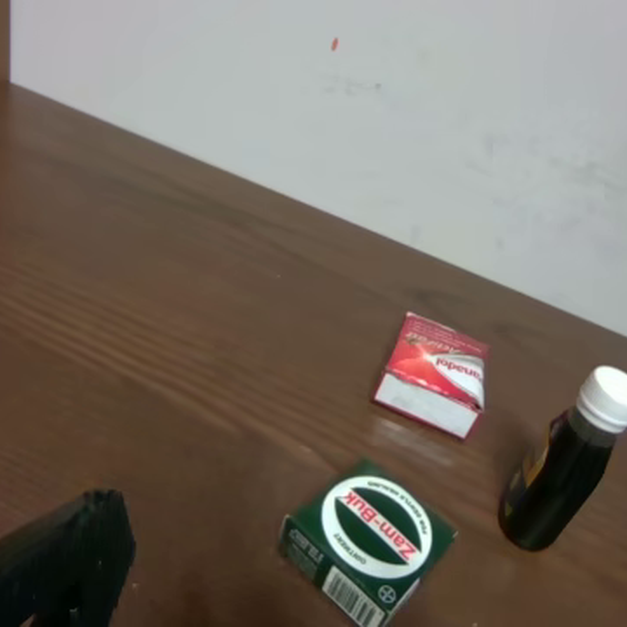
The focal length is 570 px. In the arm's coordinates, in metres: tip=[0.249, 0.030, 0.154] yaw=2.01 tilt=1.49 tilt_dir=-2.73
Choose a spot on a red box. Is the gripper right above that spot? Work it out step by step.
Red box: at (434, 380)
Where the gripper would land: below the image
Offset right in the image ≈ 0.081 m
Offset up in the image ≈ 0.231 m
Image right, in the arm's axes = (cos(yaw), sin(yaw)) = (cos(2.01), sin(2.01)) = (-0.425, 0.905)
Image up, in the arm's axes = (-sin(yaw), cos(yaw)) = (-0.905, -0.425)
Move = offset right × image right + offset up × image up = 0.081 × (-0.425, 0.905) + 0.231 × (-0.905, -0.425) = (-0.243, -0.025) m
Target = tip + move = (0.249, 0.030) + (-0.243, -0.025) = (0.006, 0.005) m
Distance to move = √((-0.243)² + (-0.025)²) = 0.244 m
Lined up (within 0.02 m)? 0.244 ≥ 0.02, so no
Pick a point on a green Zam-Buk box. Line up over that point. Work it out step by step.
Green Zam-Buk box: at (364, 539)
Where the gripper would land: below the image
Offset right in the image ≈ 0.041 m
Offset up in the image ≈ 0.103 m
Image right, in the arm's axes = (cos(yaw), sin(yaw)) = (cos(2.01), sin(2.01)) = (-0.425, 0.905)
Image up, in the arm's axes = (-sin(yaw), cos(yaw)) = (-0.905, -0.425)
Move = offset right × image right + offset up × image up = 0.041 × (-0.425, 0.905) + 0.103 × (-0.905, -0.425) = (-0.111, -0.007) m
Target = tip + move = (0.249, 0.030) + (-0.111, -0.007) = (0.138, 0.023) m
Distance to move = √((-0.111)² + (-0.007)²) = 0.111 m
Lined up to begin with (within 0.02 m)? 0.111 ≥ 0.02, so no
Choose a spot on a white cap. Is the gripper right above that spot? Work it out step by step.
White cap: at (612, 394)
Where the gripper would land: below the image
Offset right in the image ≈ 0.138 m
Offset up in the image ≈ 0.153 m
Image right, in the arm's axes = (cos(yaw), sin(yaw)) = (cos(2.01), sin(2.01)) = (-0.425, 0.905)
Image up, in the arm's axes = (-sin(yaw), cos(yaw)) = (-0.905, -0.425)
Move = offset right × image right + offset up × image up = 0.138 × (-0.425, 0.905) + 0.153 × (-0.905, -0.425) = (-0.197, 0.060) m
Target = tip + move = (0.249, 0.030) + (-0.197, 0.060) = (0.052, 0.090) m
Distance to move = √((-0.197)² + 0.060²) = 0.206 m
Lined up (within 0.02 m)? 0.206 ≥ 0.02, so no
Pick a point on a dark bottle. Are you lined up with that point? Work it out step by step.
Dark bottle: at (552, 481)
Where the gripper would land: below the image
Offset right in the image ≈ 0.135 m
Offset up in the image ≈ 0.146 m
Image right, in the arm's axes = (cos(yaw), sin(yaw)) = (cos(2.01), sin(2.01)) = (-0.425, 0.905)
Image up, in the arm's axes = (-sin(yaw), cos(yaw)) = (-0.905, -0.425)
Move = offset right × image right + offset up × image up = 0.135 × (-0.425, 0.905) + 0.146 × (-0.905, -0.425) = (-0.190, 0.060) m
Target = tip + move = (0.249, 0.030) + (-0.190, 0.060) = (0.059, 0.090) m
Distance to move = √((-0.190)² + 0.060²) = 0.199 m
Lined up (within 0.02 m)? 0.199 ≥ 0.02, so no
